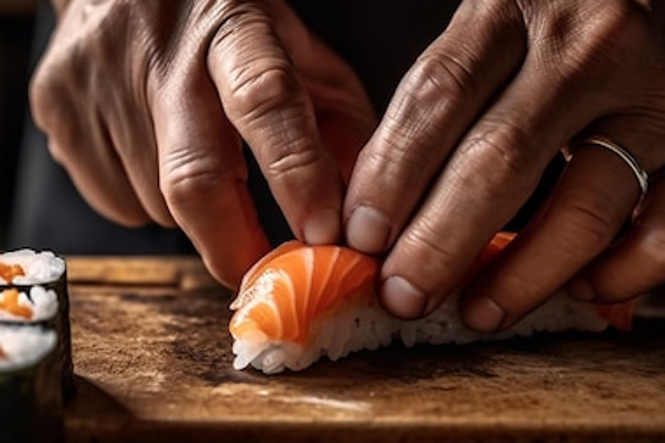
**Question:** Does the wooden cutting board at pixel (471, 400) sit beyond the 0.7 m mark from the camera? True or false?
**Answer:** false

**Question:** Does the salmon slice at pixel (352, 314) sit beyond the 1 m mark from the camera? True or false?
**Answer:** false

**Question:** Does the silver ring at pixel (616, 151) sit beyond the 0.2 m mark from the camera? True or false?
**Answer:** true

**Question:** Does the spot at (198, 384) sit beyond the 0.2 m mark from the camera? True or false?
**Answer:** true

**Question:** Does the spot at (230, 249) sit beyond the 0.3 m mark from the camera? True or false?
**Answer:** true

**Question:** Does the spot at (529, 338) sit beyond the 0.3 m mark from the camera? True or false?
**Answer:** true

